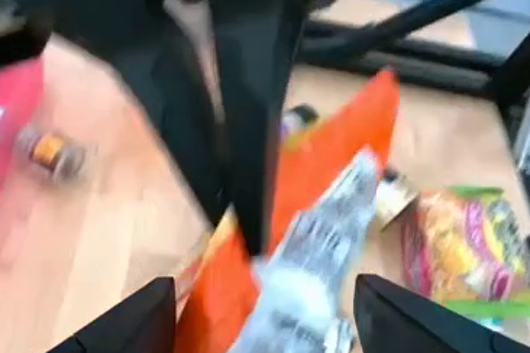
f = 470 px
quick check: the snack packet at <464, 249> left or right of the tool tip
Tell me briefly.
From what I can see, right.

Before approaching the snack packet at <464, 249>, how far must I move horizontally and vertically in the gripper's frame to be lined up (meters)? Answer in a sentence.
It's 0.210 m to the right and 0.123 m down in the gripper's frame.

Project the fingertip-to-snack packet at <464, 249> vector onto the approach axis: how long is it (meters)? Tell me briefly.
Roughly 0.287 m ahead of the tips.

